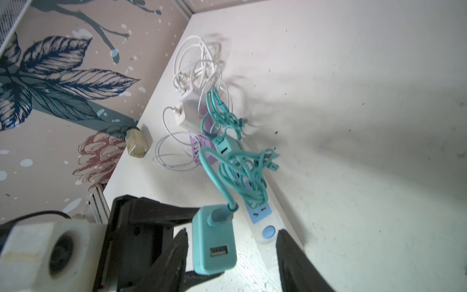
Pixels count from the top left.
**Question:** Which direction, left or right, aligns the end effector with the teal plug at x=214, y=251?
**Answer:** Confirmed: left.

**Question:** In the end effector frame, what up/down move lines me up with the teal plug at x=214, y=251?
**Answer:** Moving 1.9 cm down aligns it.

